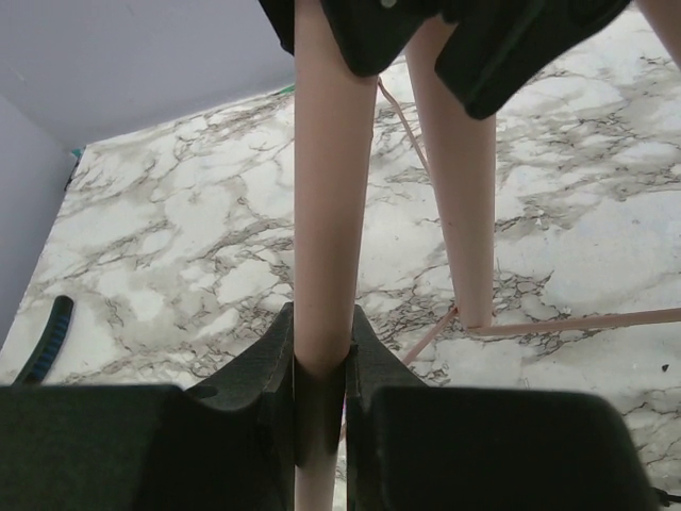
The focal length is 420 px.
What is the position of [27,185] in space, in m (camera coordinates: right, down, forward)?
(-0.396, -0.093, 0.515)

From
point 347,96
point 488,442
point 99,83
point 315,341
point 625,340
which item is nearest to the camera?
point 488,442

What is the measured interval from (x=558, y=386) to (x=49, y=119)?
0.651 meters

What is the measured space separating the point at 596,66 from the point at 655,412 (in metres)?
0.311

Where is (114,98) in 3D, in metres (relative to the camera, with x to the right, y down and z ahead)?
(-0.291, -0.206, 0.524)

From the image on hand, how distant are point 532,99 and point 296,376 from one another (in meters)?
0.387

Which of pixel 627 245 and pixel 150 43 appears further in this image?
pixel 150 43

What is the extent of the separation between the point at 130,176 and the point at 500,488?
55.3 cm

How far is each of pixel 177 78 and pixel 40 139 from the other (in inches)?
8.41

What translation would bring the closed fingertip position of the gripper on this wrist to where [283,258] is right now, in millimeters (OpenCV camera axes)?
(-47, -21, 226)

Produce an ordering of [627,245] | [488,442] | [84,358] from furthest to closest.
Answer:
1. [84,358]
2. [627,245]
3. [488,442]

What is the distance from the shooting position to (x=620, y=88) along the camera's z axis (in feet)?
1.200

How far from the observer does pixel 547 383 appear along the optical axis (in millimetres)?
267

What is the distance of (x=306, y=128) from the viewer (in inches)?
3.09

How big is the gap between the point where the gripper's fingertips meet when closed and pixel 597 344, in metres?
0.214

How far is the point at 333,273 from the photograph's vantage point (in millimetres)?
90

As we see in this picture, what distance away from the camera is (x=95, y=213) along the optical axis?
481 millimetres

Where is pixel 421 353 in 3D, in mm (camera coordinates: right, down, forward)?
(56, 67, 299)

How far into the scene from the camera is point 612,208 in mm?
313

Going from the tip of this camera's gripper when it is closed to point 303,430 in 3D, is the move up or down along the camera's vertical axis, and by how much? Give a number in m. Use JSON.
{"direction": "down", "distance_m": 0.026}

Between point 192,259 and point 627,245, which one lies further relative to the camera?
point 192,259

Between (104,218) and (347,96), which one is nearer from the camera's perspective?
(347,96)

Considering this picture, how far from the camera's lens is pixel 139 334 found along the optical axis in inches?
14.82

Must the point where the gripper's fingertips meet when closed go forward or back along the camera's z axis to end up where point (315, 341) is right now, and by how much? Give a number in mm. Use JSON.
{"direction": "back", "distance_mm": 51}

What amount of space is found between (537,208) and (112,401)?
0.349 meters

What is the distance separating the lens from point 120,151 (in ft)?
1.739

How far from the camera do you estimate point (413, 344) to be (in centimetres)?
30.4
